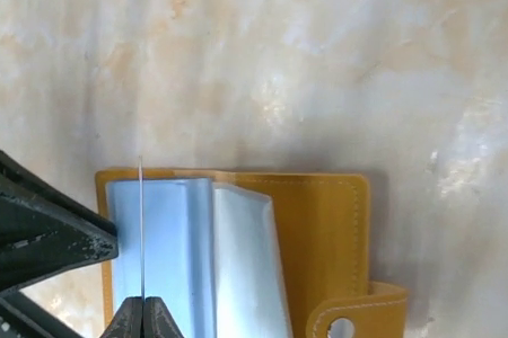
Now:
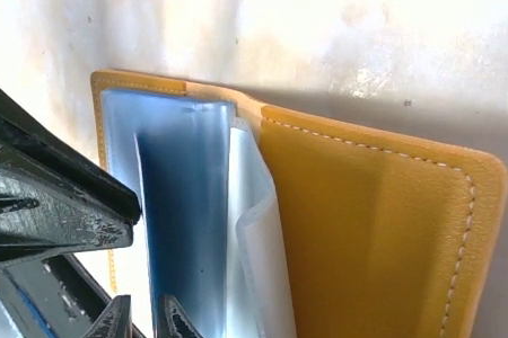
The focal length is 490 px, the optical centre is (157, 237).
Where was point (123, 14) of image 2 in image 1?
[128, 131]
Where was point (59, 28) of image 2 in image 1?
[66, 143]
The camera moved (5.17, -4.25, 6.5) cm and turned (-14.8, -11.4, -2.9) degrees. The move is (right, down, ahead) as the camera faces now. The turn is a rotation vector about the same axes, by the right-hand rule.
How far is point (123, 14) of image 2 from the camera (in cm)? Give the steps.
Same point in image 1: (128, 131)
Lens distortion: small
With the camera's turn undone = (128, 131) rotated by (14.8, 11.4, 2.9) degrees = (238, -14)
Parallax in x = 238 - 123 = 115 px
Pixels from centre = 238 - 157 = 81 px
Depth = (focal length * move right - pixels from centre * move ahead) / parallax = (490 * 5.17 - 81 * 6.5) / 115 = (2533.3 - 526.5) / 115 = 2006.8 / 115 = 17.5 cm
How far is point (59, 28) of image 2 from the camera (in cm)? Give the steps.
Same point in image 1: (66, 143)
Lens distortion: small
With the camera's turn undone = (66, 143) rotated by (14.8, 11.4, 2.9) degrees = (170, 2)
Parallax in x = 170 - 59 = 111 px
Pixels from centre = 170 - 157 = 13 px
Depth = (focal length * move right - pixels from centre * move ahead) / parallax = (490 * 5.17 - 13 * 6.5) / 111 = (2533.3 - 84.5) / 111 = 2448.8 / 111 = 22.1 cm
